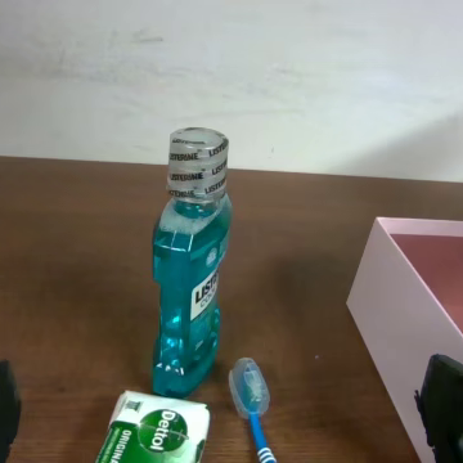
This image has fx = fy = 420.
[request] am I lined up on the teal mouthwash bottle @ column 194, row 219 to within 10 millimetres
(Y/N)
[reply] N
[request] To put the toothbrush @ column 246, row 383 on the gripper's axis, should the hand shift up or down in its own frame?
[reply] down
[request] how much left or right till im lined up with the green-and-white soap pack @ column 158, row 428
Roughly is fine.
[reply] left 35 millimetres
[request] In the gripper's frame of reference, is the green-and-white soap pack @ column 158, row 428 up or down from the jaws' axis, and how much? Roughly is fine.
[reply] down 126 millimetres
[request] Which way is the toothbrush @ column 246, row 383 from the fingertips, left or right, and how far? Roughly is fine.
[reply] right 15 millimetres
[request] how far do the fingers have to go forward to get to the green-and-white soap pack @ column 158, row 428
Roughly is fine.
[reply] around 87 millimetres
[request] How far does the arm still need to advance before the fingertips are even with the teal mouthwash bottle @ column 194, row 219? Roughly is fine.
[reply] around 134 millimetres
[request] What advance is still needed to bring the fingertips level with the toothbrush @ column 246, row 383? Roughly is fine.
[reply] around 133 millimetres
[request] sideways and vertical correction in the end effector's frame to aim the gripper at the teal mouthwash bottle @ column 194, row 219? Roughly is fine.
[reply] left 15 millimetres, then down 20 millimetres
